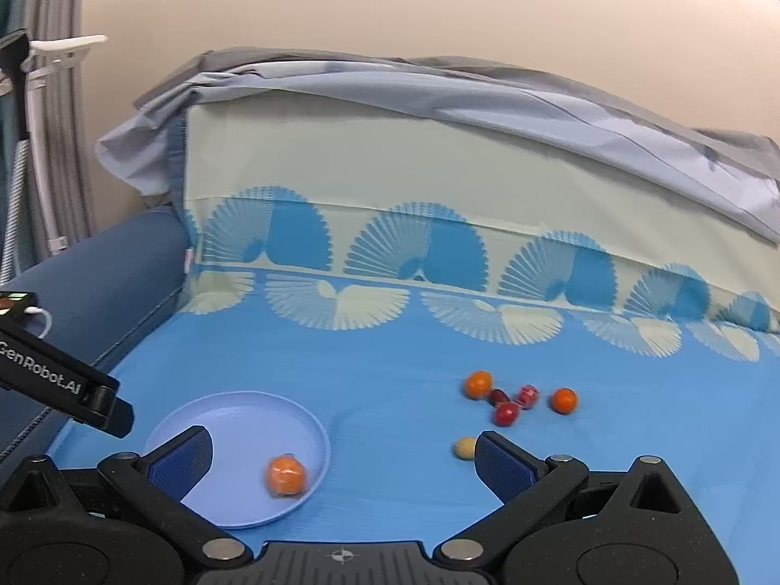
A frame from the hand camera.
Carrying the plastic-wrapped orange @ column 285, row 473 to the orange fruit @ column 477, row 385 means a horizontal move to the right in the frame.
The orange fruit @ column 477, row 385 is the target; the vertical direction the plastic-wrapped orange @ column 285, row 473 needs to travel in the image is up.
